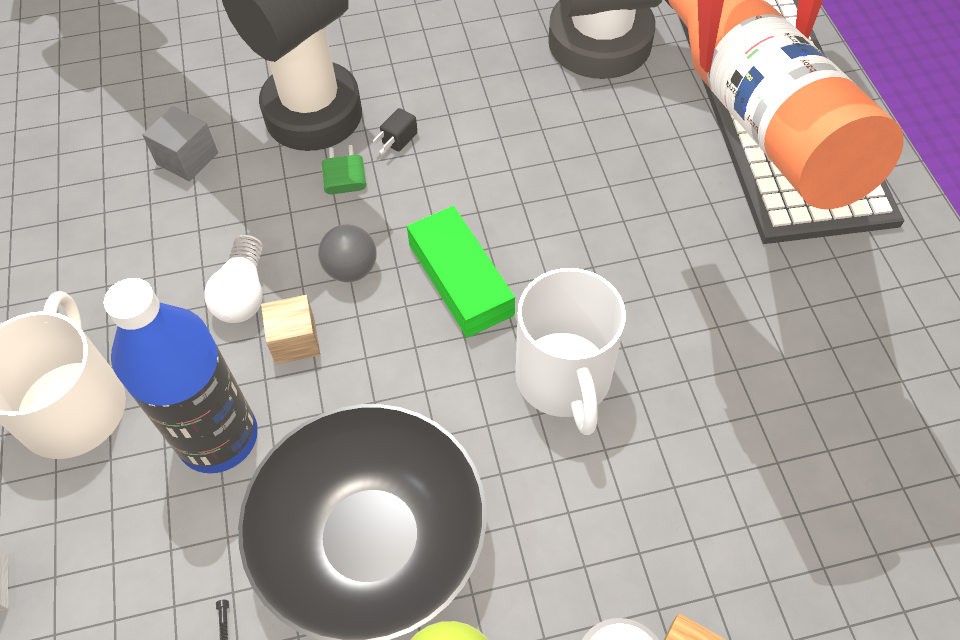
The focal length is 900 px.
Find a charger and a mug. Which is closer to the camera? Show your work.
Charger: pixel (397, 131), depth ≈ 86.9 cm
Mug: pixel (45, 372), depth ≈ 76.0 cm
Comparison: 76.0 < 86.9
Closer: mug
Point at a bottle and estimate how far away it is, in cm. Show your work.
Position in the image: (179, 378)
Opposite edges: (138, 403), (215, 344)
Size in pixels = √((215 - 138)² + (403 - 344)²) = 97 px
Physical size ≈ 6.4 cm
Distance = focal length · physical size / size in pixels = 900 · 6.4 / 97 = 59.4 cm
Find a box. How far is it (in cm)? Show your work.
Position in the image: (461, 271)
Opposite edges: (435, 286), (486, 254)
Size in pixels = √((486 - 435)² + (286 - 254)²) = 60 px
Physical size ≈ 5.2 cm
Distance = focal length · physical size / size in pixels = 900 · 5.2 / 60 = 78.0 cm
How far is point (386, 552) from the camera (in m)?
0.68
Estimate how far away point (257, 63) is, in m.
0.96
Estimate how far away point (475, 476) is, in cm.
66.2
